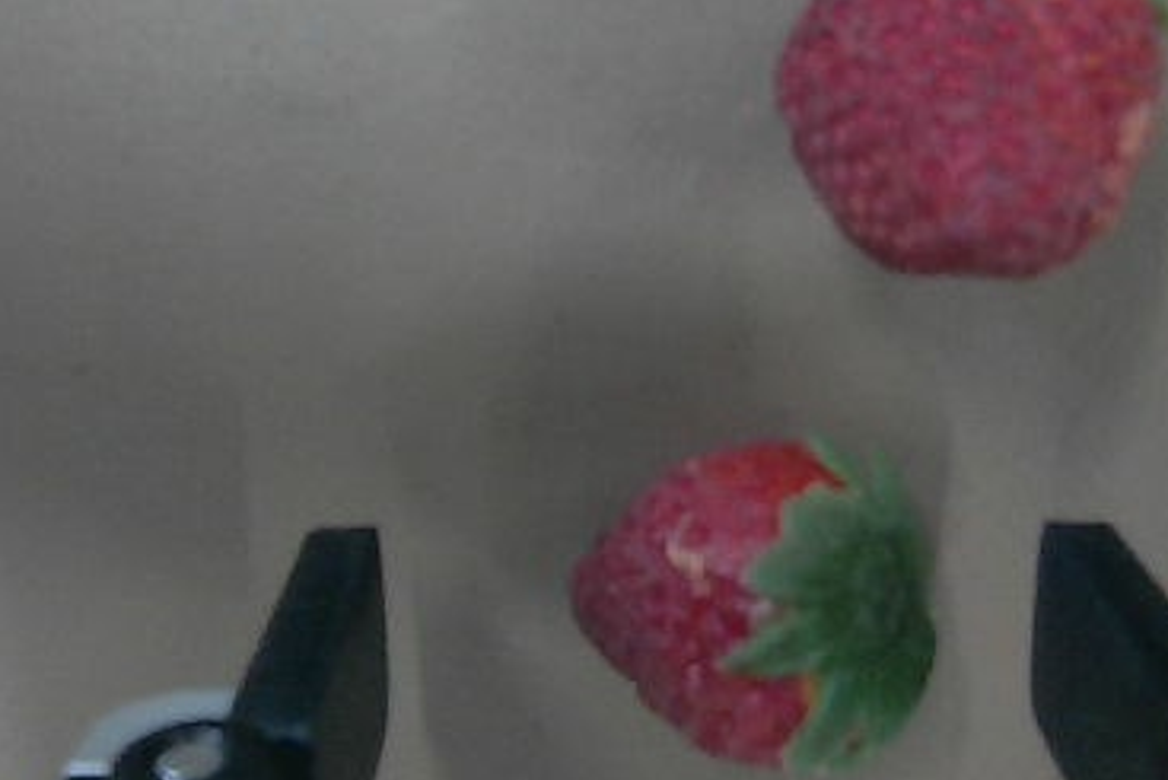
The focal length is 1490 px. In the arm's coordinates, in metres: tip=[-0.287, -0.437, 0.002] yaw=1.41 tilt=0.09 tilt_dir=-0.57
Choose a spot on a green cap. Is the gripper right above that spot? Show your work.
Green cap: at (851, 590)
Spot straight below the gripper: (712, 602)
Offset right in the picture ≈ 0.012 m
Offset up in the picture ≈ 0.014 m
Picture right, in the arm's axes = (cos(yaw), sin(yaw)) = (cos(1.41), sin(1.41)) = (0.160, 0.987)
Picture up, in the arm's axes = (-sin(yaw), cos(yaw)) = (-0.987, 0.160)
Move = offset right * picture right + offset up * picture up = 0.012 * (0.160, 0.987) + 0.014 * (-0.987, 0.160) = (-0.012, 0.014) m
Goal = tip + move = (-0.287, -0.437) + (-0.012, 0.014) = (-0.299, -0.423) m
Distance to move = sqrt((-0.012)^2 + 0.014^2) = 0.018 m
Lined up (within 0.02 m)? 0.018 < 0.02, so yes
